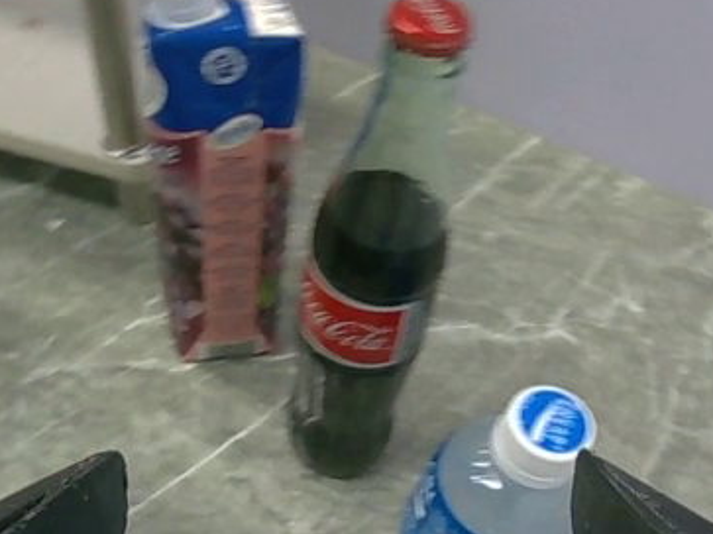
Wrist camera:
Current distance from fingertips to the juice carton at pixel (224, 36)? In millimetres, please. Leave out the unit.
235
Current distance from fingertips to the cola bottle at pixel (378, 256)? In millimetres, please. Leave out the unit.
172
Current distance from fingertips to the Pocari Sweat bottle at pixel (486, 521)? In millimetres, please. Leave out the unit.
143
